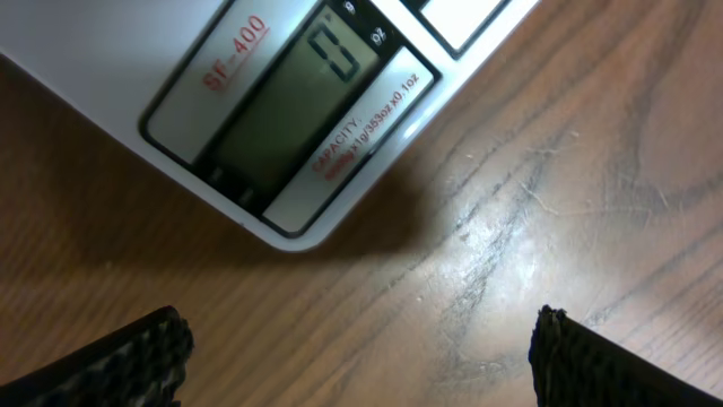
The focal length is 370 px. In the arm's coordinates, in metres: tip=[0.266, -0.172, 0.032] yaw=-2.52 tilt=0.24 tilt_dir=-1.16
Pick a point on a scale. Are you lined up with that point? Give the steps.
Scale: at (134, 57)
Spot straight below the gripper: (355, 267)
Error right in the image ~ -0.059 m
Error up in the image ~ 0.069 m
Image right, in the arm's axes = (cos(yaw), sin(yaw)) = (cos(-2.52), sin(-2.52)) = (-0.813, -0.582)
Image up, in the arm's axes = (-sin(yaw), cos(yaw)) = (0.582, -0.813)
Move = error right * image right + error up * image up = -0.059 * (-0.813, -0.582) + 0.069 * (0.582, -0.813) = (0.088, -0.022) m
Target = tip + move = (0.266, -0.172) + (0.088, -0.022) = (0.354, -0.194) m
Length of the move = sqrt(0.088**2 + (-0.022)**2) = 0.091 m
Lined up (within 0.02 m)? 0.091 >= 0.02, so no
